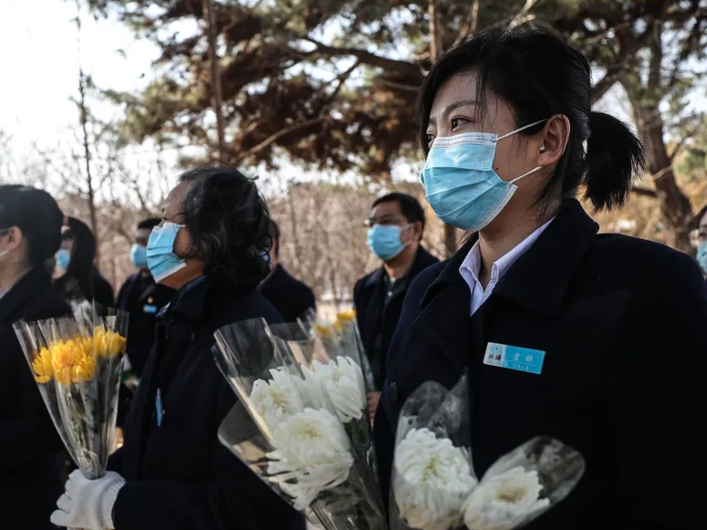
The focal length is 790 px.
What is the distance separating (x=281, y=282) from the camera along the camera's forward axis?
639 centimetres

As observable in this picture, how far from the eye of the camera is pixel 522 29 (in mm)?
1589

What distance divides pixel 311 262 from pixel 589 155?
512 inches

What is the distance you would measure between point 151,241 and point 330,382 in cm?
149

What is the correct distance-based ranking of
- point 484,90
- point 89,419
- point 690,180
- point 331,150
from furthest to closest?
point 690,180 → point 331,150 → point 89,419 → point 484,90

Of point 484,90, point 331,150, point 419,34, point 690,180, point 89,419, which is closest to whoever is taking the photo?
point 484,90

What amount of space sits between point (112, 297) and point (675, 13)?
719 centimetres

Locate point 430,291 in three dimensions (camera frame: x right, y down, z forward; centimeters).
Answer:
(15, 5, 166)

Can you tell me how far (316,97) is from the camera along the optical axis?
10.6 meters

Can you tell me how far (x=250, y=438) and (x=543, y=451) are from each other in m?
0.59

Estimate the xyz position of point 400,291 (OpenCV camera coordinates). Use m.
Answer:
(0.27, 0.16, 4.80)

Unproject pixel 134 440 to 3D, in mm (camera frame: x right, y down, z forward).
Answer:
(-679, 545, 2416)

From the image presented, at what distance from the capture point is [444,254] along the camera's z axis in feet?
28.1

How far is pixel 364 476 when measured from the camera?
1436 mm

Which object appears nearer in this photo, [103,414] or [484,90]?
[484,90]

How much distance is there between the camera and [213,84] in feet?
26.8

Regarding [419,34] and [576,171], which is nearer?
[576,171]

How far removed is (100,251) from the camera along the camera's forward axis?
1515cm

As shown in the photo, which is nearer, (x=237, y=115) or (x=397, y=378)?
(x=397, y=378)

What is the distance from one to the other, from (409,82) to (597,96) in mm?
2198

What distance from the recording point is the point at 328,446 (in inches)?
54.1

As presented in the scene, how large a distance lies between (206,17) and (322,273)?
8.86 metres

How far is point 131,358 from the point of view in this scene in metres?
6.27
